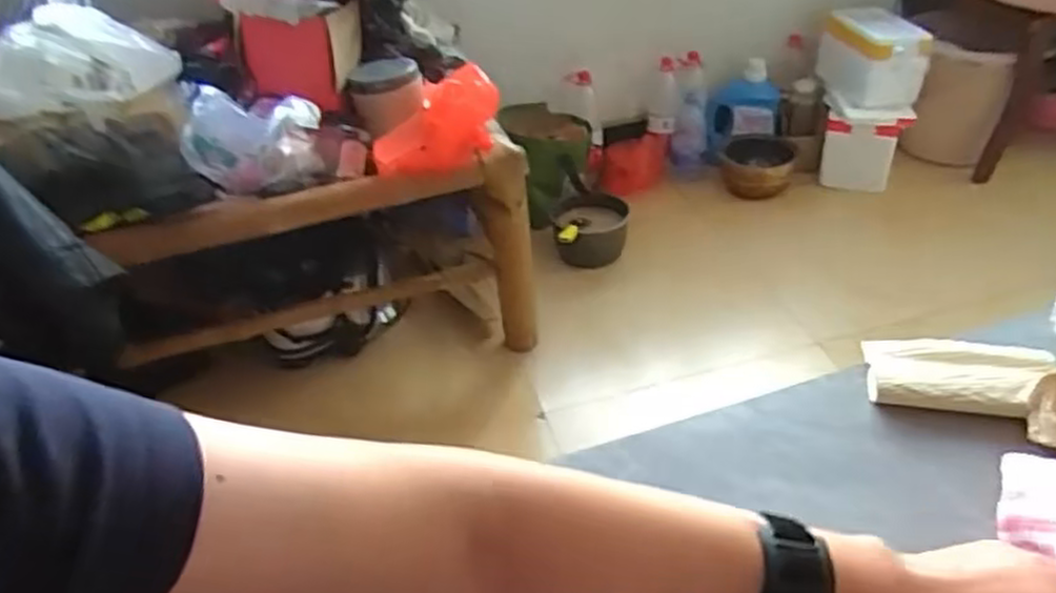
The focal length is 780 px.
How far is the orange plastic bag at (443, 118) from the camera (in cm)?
131.7
